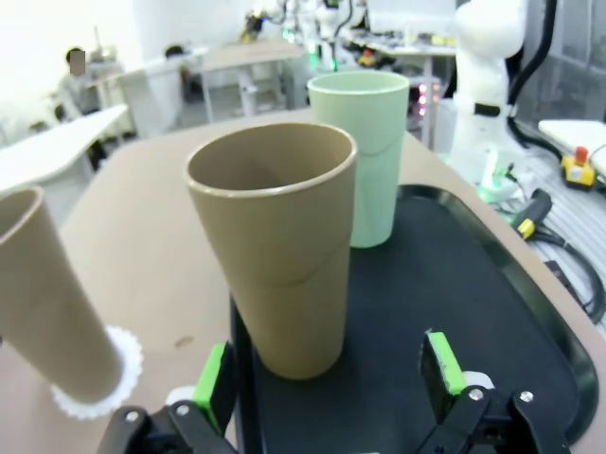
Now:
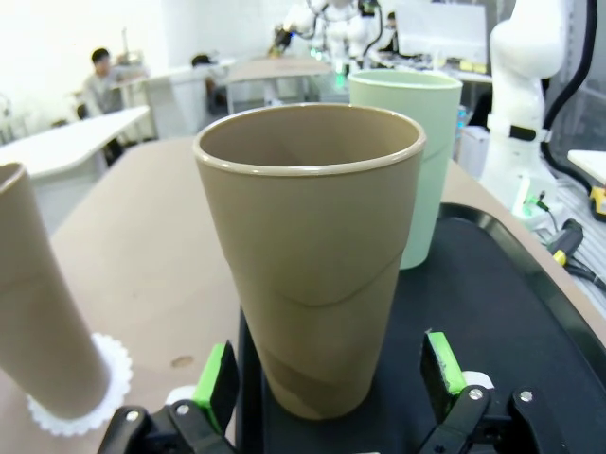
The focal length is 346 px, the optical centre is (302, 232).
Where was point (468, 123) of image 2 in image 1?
[444, 95]
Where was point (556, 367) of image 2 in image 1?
[510, 328]
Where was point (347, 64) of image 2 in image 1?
[319, 45]
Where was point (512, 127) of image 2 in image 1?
[476, 104]
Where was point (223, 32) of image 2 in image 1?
[194, 20]
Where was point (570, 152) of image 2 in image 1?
[541, 123]
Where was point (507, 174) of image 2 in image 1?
[475, 149]
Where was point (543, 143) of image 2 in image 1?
[508, 117]
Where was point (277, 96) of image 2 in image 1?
[252, 80]
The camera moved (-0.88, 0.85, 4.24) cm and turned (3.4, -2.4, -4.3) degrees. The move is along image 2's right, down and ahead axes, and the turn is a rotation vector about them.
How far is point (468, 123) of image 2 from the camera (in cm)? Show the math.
Same point in image 1: (444, 95)
Lens distortion: too large to triangulate
Depth by eye ~ 235.9 cm
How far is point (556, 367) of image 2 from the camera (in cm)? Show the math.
Same point in image 1: (510, 328)
Lens distortion: too large to triangulate
Depth by eye ~ 18.7 cm
